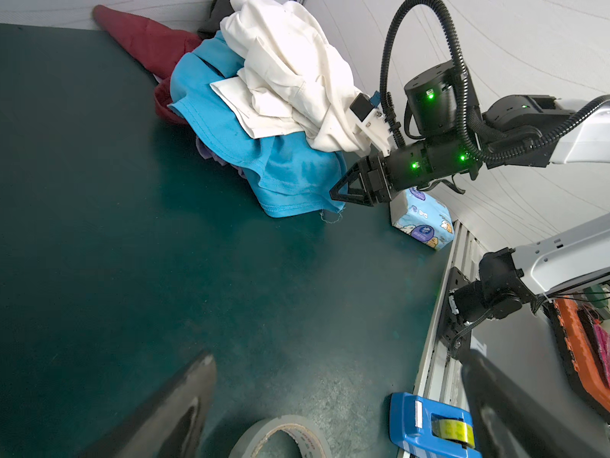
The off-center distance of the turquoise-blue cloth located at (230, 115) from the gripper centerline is 5.5 inches to the left.
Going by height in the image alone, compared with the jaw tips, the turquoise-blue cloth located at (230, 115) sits higher.
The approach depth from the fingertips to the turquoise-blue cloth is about 12.1 inches.
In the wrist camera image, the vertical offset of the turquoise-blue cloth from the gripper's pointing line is 2.1 inches up.
